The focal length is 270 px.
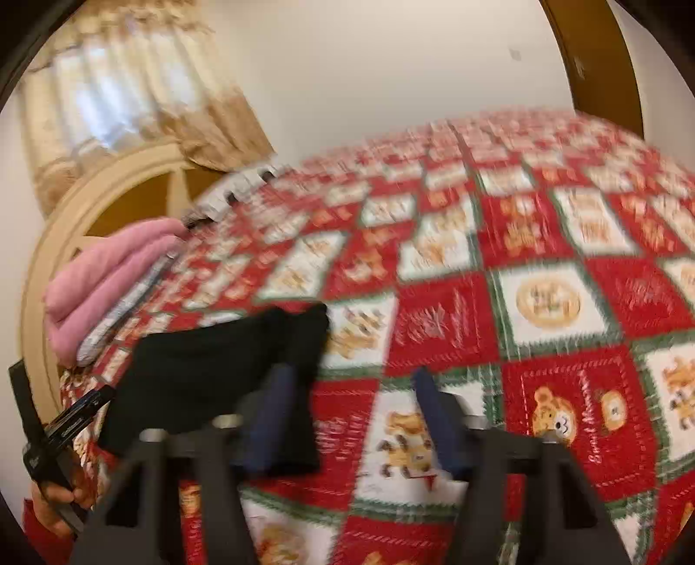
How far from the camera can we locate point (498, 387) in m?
0.13

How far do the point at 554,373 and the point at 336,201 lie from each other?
45.4cm

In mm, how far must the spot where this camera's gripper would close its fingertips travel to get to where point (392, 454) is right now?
54

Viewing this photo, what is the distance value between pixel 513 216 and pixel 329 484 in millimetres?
293

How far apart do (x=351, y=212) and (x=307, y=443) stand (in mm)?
358

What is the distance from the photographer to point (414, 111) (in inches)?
60.38

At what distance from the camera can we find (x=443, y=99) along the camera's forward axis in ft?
4.69

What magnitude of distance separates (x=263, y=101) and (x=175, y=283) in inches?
69.97

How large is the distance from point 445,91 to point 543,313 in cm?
200.9

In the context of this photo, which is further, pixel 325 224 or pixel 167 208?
pixel 167 208

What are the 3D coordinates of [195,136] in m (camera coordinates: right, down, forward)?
(-0.852, -0.895, 1.082)

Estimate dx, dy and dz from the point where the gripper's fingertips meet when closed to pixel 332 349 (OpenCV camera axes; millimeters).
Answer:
(-16, 4, 83)

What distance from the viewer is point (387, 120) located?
1620mm

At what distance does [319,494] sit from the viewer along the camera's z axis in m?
0.12

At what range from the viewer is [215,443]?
6.3 centimetres

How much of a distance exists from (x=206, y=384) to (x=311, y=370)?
0.282 feet

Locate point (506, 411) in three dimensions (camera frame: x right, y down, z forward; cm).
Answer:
(8.3, 6.0, 11.6)

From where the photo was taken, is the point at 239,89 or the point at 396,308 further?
the point at 239,89

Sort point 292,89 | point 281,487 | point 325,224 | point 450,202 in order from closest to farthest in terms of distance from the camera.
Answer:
point 281,487
point 450,202
point 325,224
point 292,89

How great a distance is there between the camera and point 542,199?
23.8cm

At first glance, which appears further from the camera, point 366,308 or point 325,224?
point 325,224

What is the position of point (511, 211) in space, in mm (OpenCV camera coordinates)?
(179, -98, 246)

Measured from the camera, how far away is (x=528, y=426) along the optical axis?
10.3cm

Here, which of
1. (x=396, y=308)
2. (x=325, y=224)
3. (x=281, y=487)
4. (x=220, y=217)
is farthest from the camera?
(x=220, y=217)

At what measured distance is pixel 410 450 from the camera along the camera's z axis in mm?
127

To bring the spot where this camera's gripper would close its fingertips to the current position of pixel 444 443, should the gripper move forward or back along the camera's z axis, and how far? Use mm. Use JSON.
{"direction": "back", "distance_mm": 60}

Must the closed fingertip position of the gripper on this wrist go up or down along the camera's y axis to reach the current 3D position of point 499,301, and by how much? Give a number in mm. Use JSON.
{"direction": "up", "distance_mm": 35}
